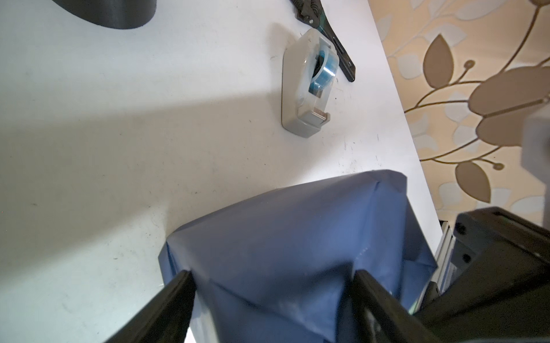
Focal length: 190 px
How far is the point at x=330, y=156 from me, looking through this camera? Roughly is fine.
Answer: About 30 cm.
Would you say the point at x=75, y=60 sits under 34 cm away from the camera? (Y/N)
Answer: Y.
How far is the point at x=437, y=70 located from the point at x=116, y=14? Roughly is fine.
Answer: I get 62 cm.
